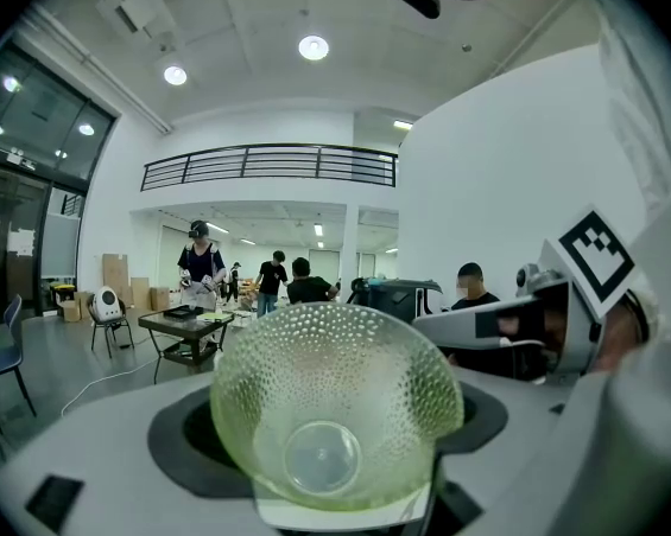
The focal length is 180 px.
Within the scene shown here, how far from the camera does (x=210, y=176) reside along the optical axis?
315.3 centimetres

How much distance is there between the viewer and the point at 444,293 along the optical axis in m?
1.667

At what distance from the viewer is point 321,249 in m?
6.676

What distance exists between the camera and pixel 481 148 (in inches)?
46.41

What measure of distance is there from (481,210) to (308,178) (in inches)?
107.12

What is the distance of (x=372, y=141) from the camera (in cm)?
407.1

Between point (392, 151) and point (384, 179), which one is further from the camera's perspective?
point (392, 151)

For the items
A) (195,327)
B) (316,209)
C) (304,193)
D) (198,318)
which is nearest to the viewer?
(195,327)

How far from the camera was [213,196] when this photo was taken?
2979 mm

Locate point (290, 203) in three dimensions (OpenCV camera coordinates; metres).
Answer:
(-0.801, -1.163, 3.090)

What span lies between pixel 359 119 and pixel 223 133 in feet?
10.675

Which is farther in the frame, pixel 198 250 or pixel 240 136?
pixel 240 136

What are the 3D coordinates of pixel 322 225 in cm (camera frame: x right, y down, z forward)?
(-34.6, -112.6, 473.8)

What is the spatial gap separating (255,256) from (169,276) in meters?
3.010

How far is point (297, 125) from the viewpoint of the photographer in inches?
131.09

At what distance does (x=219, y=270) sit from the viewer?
5.693 ft

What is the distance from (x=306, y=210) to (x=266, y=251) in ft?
10.682

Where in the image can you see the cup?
(335, 409)
